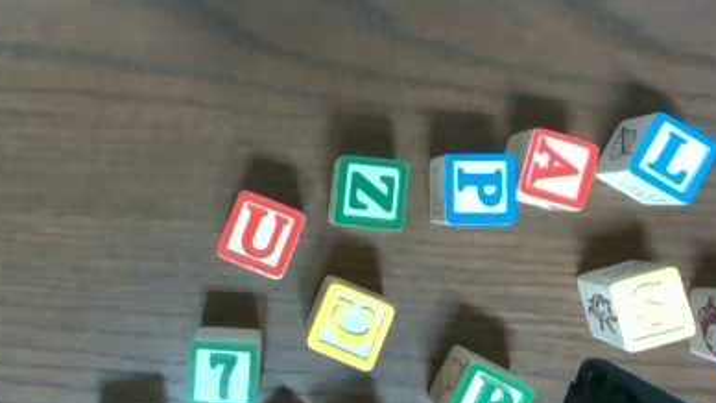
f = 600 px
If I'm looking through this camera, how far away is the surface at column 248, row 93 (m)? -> ~0.283 meters
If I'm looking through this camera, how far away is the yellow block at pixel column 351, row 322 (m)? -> ~0.258 meters
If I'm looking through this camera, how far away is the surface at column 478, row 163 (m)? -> ~0.265 meters
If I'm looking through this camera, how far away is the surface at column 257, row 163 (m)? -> ~0.284 meters
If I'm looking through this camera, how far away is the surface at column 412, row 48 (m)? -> ~0.293 meters
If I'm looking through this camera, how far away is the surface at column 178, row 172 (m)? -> ~0.279 meters
